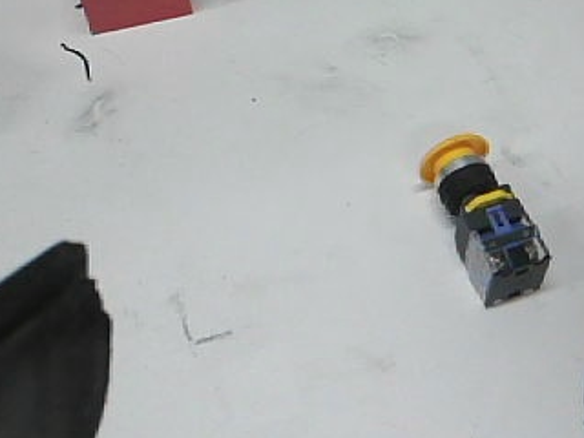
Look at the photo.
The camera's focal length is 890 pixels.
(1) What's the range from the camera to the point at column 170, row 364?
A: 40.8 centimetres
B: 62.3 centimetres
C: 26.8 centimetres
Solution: A: 40.8 centimetres
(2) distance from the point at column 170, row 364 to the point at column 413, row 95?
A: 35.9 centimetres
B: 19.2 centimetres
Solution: B: 19.2 centimetres
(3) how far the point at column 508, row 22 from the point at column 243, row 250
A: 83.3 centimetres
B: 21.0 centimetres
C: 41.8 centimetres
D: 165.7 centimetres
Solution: B: 21.0 centimetres
